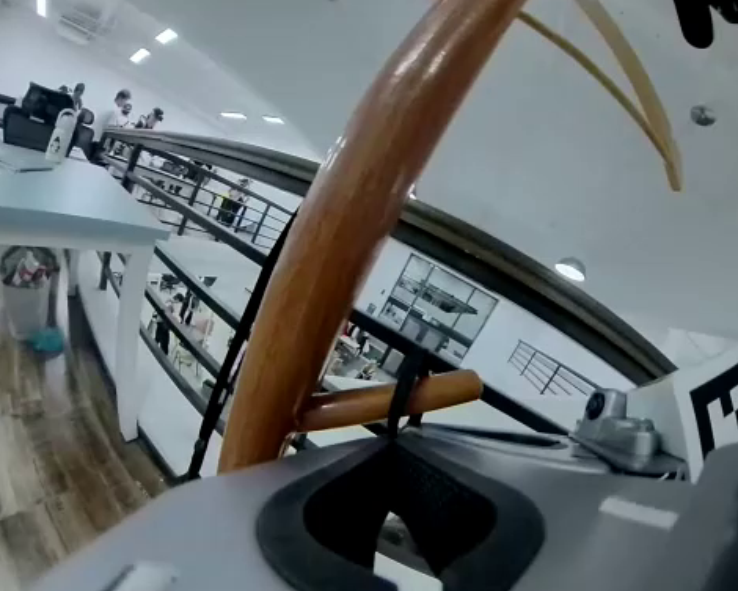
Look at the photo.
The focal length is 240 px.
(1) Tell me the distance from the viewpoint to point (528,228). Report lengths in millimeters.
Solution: About 3899 mm
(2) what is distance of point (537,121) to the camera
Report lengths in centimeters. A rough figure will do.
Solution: About 210 cm
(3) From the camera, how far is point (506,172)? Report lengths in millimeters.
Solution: About 3182 mm
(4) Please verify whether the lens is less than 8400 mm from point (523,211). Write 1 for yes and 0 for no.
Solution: 1
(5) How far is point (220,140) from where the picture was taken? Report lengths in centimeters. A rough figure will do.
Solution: About 59 cm
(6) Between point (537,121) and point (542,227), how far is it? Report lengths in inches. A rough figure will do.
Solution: About 80 in
